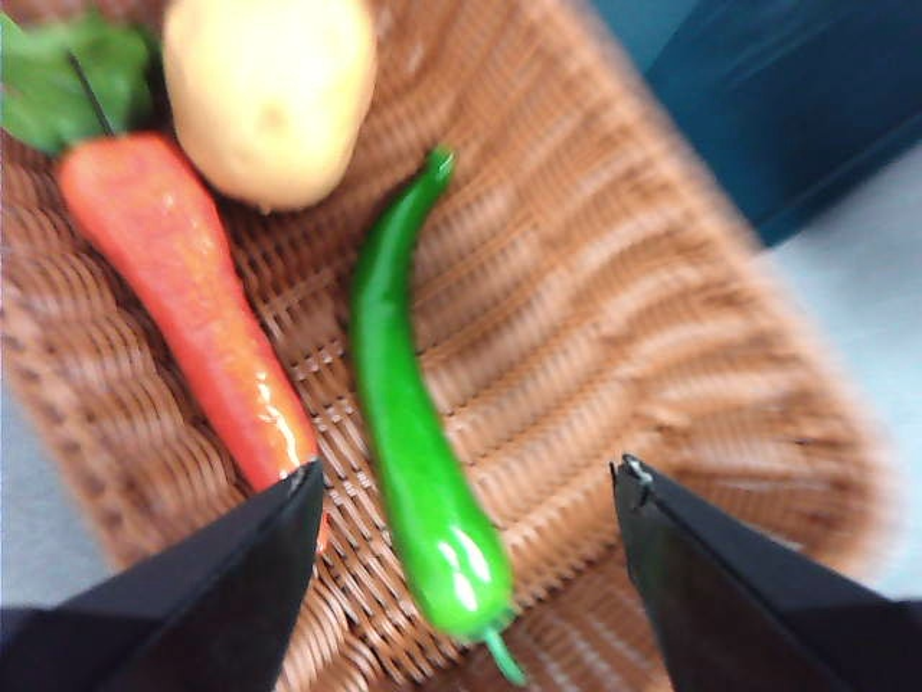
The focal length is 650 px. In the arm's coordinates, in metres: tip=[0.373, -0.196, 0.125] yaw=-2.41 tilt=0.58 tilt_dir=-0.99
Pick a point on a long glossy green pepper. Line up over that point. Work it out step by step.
Long glossy green pepper: at (418, 431)
Where the gripper would land: (452, 482)
Error right in the image ≈ -0.011 m
Error up in the image ≈ 0.015 m
Image right, in the arm's axes = (cos(yaw), sin(yaw)) = (cos(-2.41), sin(-2.41)) = (-0.744, -0.668)
Image up, in the arm's axes = (-sin(yaw), cos(yaw)) = (0.668, -0.744)
Move = error right × image right + error up × image up = -0.011 × (-0.744, -0.668) + 0.015 × (0.668, -0.744) = (0.018, -0.004) m
Target = tip + move = (0.373, -0.196) + (0.018, -0.004) = (0.391, -0.200) m
Distance to move = √(0.018² + (-0.004)²) = 0.018 m
Lined up before moving (within 0.02 m)? 0.018 < 0.02, so yes
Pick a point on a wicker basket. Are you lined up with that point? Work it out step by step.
Wicker basket: at (647, 362)
Where the gripper would land: (452, 482)
Error right in the image ≈ 0.076 m
Error up in the image ≈ 0.044 m
Image right, in the arm's axes = (cos(yaw), sin(yaw)) = (cos(-2.41), sin(-2.41)) = (-0.744, -0.668)
Image up, in the arm's axes = (-sin(yaw), cos(yaw)) = (0.668, -0.744)
Move = error right × image right + error up × image up = 0.076 × (-0.744, -0.668) + 0.044 × (0.668, -0.744) = (-0.027, -0.084) m
Target = tip + move = (0.373, -0.196) + (-0.027, -0.084) = (0.346, -0.280) m
Distance to move = √((-0.027)² + (-0.084)²) = 0.088 m
Lined up (within 0.02 m)? 0.088 ≥ 0.02, so no
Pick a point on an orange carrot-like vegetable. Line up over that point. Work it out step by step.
Orange carrot-like vegetable: at (186, 289)
Where the gripper would land: (452, 482)
Error right in the image ≈ -0.080 m
Error up in the image ≈ 0.057 m
Image right, in the arm's axes = (cos(yaw), sin(yaw)) = (cos(-2.41), sin(-2.41)) = (-0.744, -0.668)
Image up, in the arm's axes = (-sin(yaw), cos(yaw)) = (0.668, -0.744)
Move = error right × image right + error up × image up = -0.080 × (-0.744, -0.668) + 0.057 × (0.668, -0.744) = (0.098, 0.011) m
Target = tip + move = (0.373, -0.196) + (0.098, 0.011) = (0.471, -0.185) m
Distance to move = √(0.098² + 0.011²) = 0.099 m
Lined up before moving (within 0.02 m)? 0.099 ≥ 0.02, so no
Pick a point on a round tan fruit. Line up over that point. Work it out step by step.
Round tan fruit: at (274, 94)
Where the gripper would land: (452, 482)
Error right in the image ≈ -0.053 m
Error up in the image ≈ 0.110 m
Image right, in the arm's axes = (cos(yaw), sin(yaw)) = (cos(-2.41), sin(-2.41)) = (-0.744, -0.668)
Image up, in the arm's axes = (-sin(yaw), cos(yaw)) = (0.668, -0.744)
Move = error right × image right + error up × image up = -0.053 × (-0.744, -0.668) + 0.110 × (0.668, -0.744) = (0.113, -0.046) m
Target = tip + move = (0.373, -0.196) + (0.113, -0.046) = (0.486, -0.242) m
Distance to move = √(0.113² + (-0.046)²) = 0.122 m
Lined up before moving (within 0.02 m)? 0.122 ≥ 0.02, so no
